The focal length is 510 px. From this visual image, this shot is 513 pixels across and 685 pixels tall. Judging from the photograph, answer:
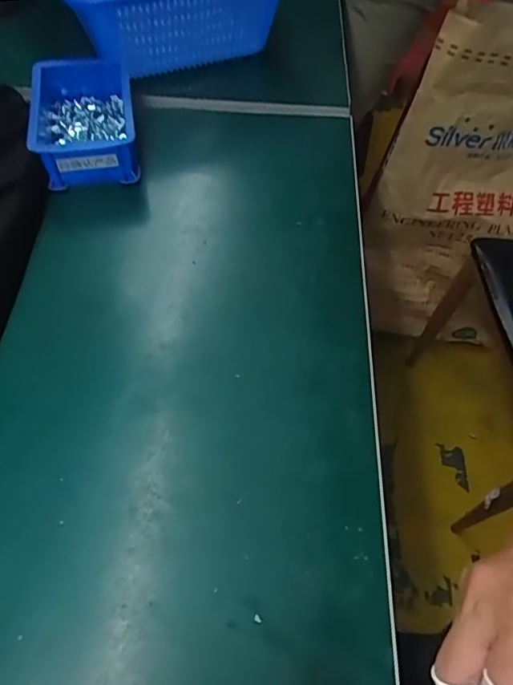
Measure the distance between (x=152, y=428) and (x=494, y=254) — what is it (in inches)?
34.26

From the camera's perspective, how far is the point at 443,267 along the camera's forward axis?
1263 millimetres

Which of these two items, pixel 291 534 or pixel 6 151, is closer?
pixel 291 534

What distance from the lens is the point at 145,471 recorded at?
35.8 centimetres

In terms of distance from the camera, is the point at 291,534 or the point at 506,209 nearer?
the point at 291,534

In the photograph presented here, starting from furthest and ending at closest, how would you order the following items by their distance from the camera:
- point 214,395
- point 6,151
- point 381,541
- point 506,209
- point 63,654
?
point 506,209
point 6,151
point 214,395
point 381,541
point 63,654

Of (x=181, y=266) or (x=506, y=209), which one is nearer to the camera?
(x=181, y=266)

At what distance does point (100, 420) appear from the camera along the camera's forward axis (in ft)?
1.25

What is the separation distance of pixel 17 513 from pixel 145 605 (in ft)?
0.35

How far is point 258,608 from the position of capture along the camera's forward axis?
1.035 ft

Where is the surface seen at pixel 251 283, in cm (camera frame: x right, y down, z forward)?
(-0.5, -5.3, 45.5)

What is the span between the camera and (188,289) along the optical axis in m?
0.45

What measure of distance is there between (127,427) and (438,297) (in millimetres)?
1136

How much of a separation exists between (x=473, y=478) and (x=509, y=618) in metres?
1.32

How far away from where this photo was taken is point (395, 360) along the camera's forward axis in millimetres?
1436

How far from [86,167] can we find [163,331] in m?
0.20

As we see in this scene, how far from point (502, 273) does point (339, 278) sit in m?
0.74

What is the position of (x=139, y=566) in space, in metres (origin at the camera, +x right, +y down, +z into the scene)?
(-0.075, 0.143, 0.324)

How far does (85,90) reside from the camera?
577mm

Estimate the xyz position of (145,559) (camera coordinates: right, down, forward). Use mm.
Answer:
(-72, 140, 326)

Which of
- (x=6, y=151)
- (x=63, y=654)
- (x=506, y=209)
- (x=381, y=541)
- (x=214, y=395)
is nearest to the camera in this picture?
(x=63, y=654)

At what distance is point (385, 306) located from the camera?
1392mm

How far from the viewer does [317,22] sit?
74.6cm
